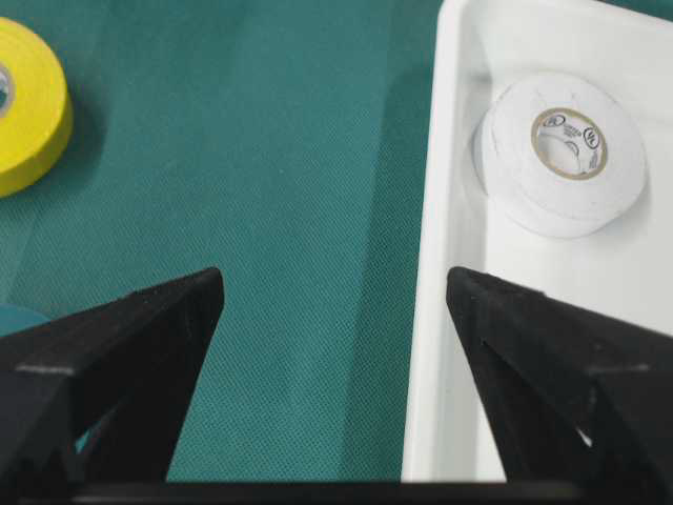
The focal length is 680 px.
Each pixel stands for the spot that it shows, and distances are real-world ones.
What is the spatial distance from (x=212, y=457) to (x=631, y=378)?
0.621 ft

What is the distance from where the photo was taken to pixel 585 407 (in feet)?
0.28

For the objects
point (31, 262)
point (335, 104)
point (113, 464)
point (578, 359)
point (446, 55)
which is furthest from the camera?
point (335, 104)

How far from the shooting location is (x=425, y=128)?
1.033 feet

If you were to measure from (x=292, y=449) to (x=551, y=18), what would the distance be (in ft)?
0.72

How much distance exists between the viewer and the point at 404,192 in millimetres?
301

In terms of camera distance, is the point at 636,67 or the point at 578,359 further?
the point at 636,67

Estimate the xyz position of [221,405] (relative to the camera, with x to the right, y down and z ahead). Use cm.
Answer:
(-4.1, 5.3, 25.4)

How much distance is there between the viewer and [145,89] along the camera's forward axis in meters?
0.29

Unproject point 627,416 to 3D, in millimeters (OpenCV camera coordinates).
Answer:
(34, 18, 78)

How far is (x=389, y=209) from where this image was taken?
0.30 m

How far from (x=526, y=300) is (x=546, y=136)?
0.747 ft

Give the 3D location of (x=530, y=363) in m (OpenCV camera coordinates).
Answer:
(0.031, 0.016, 0.106)

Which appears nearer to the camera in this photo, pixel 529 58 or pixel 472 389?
pixel 472 389

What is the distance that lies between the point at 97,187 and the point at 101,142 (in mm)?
21

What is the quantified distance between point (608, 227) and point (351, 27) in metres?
0.15

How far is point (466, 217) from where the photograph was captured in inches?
11.90

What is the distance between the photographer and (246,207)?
0.28m

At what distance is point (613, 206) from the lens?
0.973 ft

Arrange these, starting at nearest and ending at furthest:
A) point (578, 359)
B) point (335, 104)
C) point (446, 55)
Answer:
point (578, 359)
point (446, 55)
point (335, 104)

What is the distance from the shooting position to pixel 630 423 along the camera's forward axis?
0.08m

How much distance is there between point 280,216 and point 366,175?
44 mm

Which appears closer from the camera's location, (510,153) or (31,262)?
(31,262)
